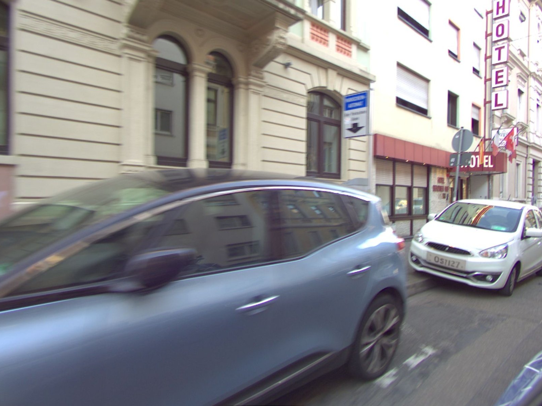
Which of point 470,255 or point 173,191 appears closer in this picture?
point 173,191

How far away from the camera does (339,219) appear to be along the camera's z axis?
8.68ft

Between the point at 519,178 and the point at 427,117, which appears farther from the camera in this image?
the point at 519,178

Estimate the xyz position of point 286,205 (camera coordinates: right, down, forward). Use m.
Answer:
(0.10, 0.02, 2.20)

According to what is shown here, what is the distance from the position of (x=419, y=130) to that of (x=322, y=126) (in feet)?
15.7

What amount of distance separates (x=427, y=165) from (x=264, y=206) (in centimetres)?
1152

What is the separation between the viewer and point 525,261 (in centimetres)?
571

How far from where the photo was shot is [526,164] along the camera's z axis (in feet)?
66.5

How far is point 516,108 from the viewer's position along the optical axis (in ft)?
60.8

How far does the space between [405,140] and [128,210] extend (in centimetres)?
1010

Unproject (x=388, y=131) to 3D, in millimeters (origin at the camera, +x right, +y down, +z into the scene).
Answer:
(3505, -2052, 10089)

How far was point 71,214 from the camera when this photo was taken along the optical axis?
1663mm

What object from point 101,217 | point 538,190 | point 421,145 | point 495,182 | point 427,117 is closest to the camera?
point 101,217

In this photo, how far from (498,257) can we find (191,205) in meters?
5.41

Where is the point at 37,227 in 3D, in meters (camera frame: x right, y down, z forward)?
(-1.08, 0.11, 1.53)

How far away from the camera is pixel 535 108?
67.9 ft

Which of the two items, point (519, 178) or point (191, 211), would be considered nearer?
point (191, 211)

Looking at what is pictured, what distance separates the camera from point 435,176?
12.2 meters

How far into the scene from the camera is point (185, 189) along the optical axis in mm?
1782

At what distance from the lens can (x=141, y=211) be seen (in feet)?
5.25

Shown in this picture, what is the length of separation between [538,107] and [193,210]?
1029 inches

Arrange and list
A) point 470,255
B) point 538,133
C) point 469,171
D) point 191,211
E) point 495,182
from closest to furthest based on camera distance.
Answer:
1. point 191,211
2. point 470,255
3. point 469,171
4. point 495,182
5. point 538,133

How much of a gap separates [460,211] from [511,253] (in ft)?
7.35
